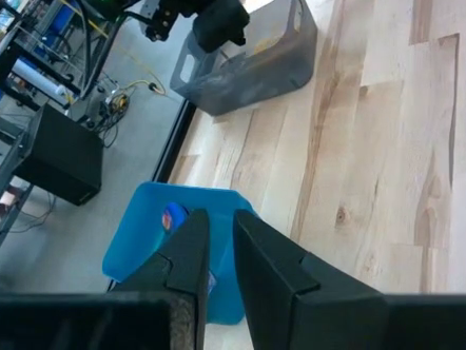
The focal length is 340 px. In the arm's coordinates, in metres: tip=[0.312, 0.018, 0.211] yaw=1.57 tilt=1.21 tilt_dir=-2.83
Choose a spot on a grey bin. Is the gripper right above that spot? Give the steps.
Grey bin: pixel (232, 81)
Where the gripper would land: below the image
Gap right in the image ≈ -0.073 m
Gap up in the image ≈ 0.341 m
Image right, in the arm's axes = (cos(yaw), sin(yaw)) = (cos(1.57), sin(1.57)) = (0.001, 1.000)
Image up, in the arm's axes = (-sin(yaw), cos(yaw)) = (-1.000, 0.001)
Move = gap right * image right + gap up * image up = -0.073 * (0.001, 1.000) + 0.341 * (-1.000, 0.001) = (-0.341, -0.073) m
Target = tip + move = (0.312, 0.018) + (-0.341, -0.073) = (-0.029, -0.055) m
Length of the move = sqrt((-0.341)^2 + (-0.073)^2) = 0.349 m
Lined up (within 0.02 m)? 0.349 >= 0.02, so no
